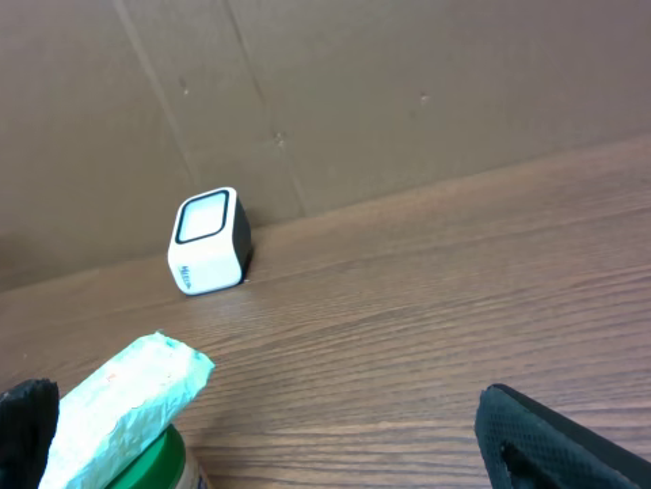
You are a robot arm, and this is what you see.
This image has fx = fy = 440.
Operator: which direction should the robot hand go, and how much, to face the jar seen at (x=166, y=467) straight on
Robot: Left 55 millimeters and down 134 millimeters
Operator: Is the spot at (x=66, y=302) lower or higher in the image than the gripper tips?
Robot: Higher
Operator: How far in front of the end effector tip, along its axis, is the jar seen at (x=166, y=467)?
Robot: About 90 millimeters
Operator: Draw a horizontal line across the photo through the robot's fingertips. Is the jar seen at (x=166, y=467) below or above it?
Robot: Below
